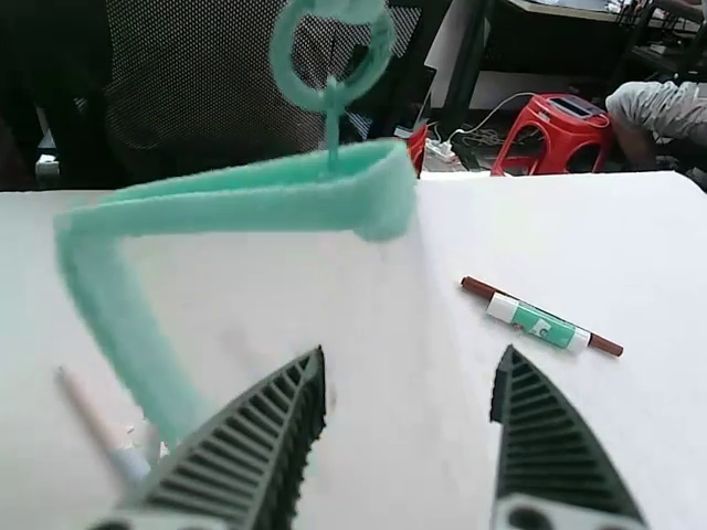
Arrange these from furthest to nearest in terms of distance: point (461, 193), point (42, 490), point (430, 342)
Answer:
1. point (461, 193)
2. point (430, 342)
3. point (42, 490)

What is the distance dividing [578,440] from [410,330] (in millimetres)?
274

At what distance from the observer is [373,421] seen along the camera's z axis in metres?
0.309

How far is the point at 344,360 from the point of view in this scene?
1.127 ft

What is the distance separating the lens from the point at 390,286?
1.314 ft

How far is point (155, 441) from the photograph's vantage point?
29.0 centimetres

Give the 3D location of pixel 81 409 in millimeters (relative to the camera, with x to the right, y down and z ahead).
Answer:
(-165, 85, 300)

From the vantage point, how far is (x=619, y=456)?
30.5 cm

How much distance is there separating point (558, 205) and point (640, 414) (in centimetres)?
23.6

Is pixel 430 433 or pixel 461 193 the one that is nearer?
pixel 430 433

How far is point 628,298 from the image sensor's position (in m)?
0.406

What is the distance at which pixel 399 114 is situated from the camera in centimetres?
71.6

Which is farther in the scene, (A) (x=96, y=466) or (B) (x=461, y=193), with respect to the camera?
(B) (x=461, y=193)

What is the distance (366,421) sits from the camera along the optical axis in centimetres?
30.9

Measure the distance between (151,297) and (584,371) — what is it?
0.319m

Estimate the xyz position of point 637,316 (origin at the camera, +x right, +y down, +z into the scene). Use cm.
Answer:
(22.0, 3.9, 39.1)

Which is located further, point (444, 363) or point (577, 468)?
point (444, 363)

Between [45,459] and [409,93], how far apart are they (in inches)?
23.44

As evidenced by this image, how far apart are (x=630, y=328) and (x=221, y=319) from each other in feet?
1.010

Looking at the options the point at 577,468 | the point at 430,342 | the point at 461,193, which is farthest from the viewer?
the point at 461,193

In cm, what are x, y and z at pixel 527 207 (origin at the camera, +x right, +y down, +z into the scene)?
(16.9, -5.9, 49.3)

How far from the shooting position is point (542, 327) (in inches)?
14.32

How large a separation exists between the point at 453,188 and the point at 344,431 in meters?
0.292
